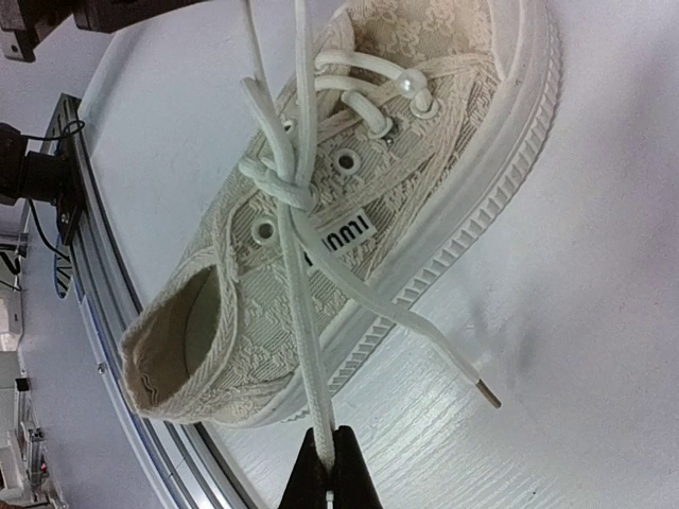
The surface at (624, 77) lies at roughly 0.106m from the camera.
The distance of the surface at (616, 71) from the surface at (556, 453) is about 0.159m.
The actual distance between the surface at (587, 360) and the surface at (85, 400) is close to 0.452m.
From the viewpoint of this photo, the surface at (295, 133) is 0.114m away.
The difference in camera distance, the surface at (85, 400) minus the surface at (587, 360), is 0.218m.
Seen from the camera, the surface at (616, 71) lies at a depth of 0.107m.
